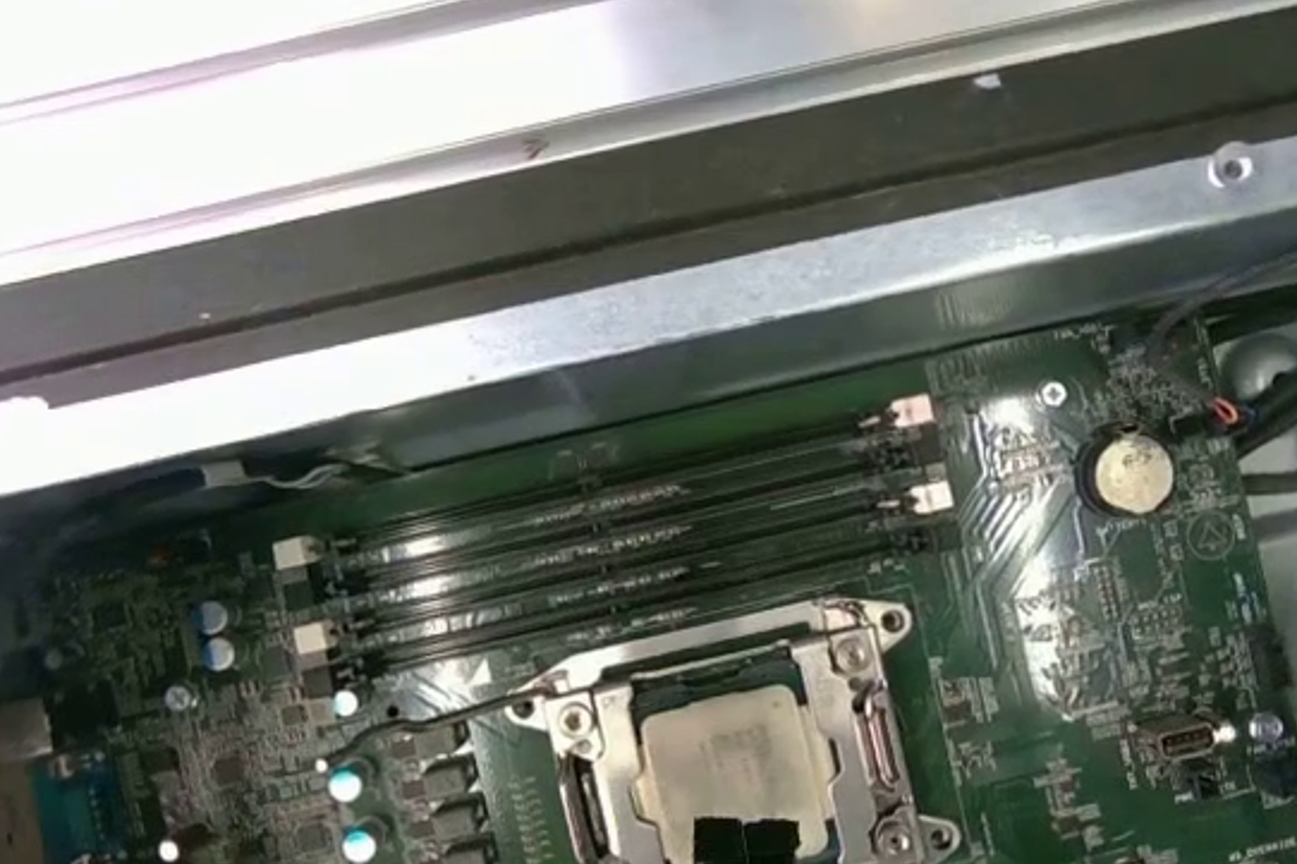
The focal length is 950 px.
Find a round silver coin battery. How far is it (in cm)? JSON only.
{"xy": [1123, 470], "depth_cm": 23.3}
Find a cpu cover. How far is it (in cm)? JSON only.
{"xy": [879, 755], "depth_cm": 23.1}
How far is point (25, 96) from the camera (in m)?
0.259
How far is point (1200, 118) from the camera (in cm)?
8.9
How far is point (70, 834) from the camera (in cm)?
22.2
